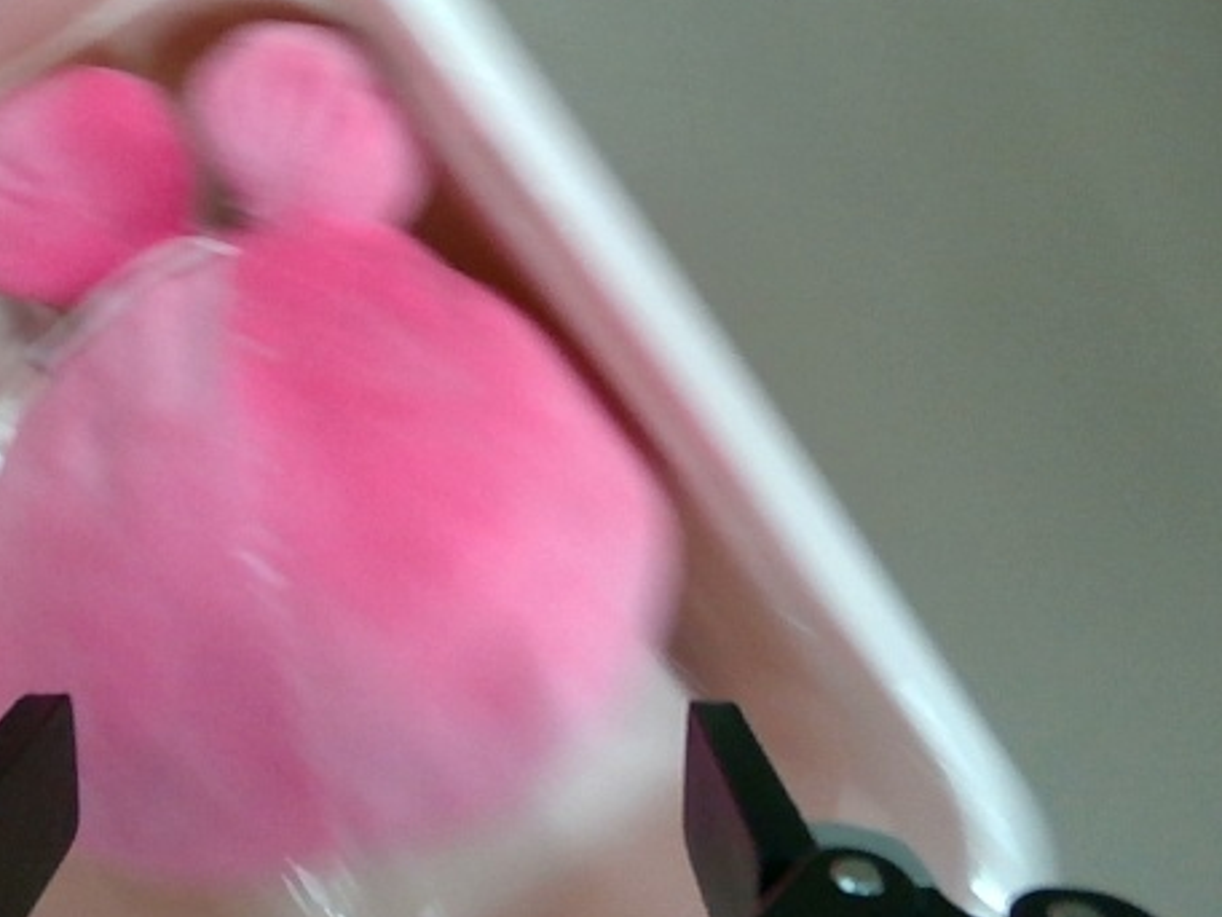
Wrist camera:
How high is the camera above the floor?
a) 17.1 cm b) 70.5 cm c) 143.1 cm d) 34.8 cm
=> d
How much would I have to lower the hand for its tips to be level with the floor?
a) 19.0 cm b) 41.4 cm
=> a
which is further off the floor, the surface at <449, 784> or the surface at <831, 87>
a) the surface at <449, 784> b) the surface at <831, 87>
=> a
